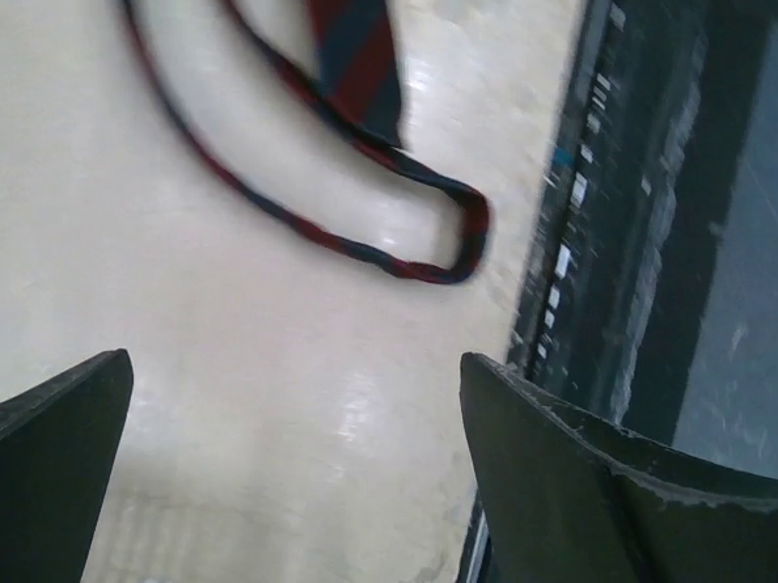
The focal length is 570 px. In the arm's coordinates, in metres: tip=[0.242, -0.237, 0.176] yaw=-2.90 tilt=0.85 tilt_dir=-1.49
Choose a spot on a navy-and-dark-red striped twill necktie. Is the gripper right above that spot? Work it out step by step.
Navy-and-dark-red striped twill necktie: at (350, 92)
Where the gripper would land: (250, 312)
Offset right in the image ≈ 0.054 m
Offset up in the image ≈ 0.122 m
Image right, in the arm's axes = (cos(yaw), sin(yaw)) = (cos(-2.90), sin(-2.90)) = (-0.971, -0.239)
Image up, in the arm's axes = (-sin(yaw), cos(yaw)) = (0.239, -0.971)
Move = offset right × image right + offset up × image up = 0.054 × (-0.971, -0.239) + 0.122 × (0.239, -0.971) = (-0.023, -0.131) m
Target = tip + move = (0.242, -0.237) + (-0.023, -0.131) = (0.219, -0.368) m
Distance to move = √((-0.023)² + (-0.131)²) = 0.133 m
Lined up (within 0.02 m)? 0.133 ≥ 0.02, so no
